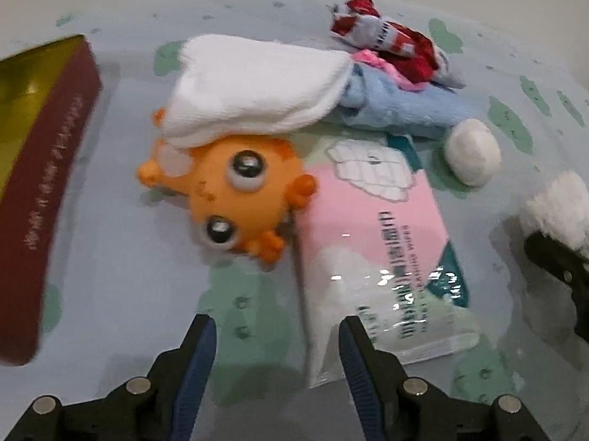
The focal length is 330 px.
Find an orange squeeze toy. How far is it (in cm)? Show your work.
Location: (228, 191)
Opposite edges: (201, 227), (252, 135)
Apparent span = √((252 − 201)² + (227 − 135)²) = 105 px
Actual span ≈ 4.5 cm
Distance from the camera = focal length × actual span / apparent span = 330 × 4.5 / 105 = 14.1 cm
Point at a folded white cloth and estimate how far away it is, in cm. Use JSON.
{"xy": [255, 95], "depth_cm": 12.5}
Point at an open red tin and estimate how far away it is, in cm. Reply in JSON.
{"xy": [21, 204], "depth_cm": 12.3}
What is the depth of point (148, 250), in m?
0.155
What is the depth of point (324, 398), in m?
0.126
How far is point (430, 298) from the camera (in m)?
0.131
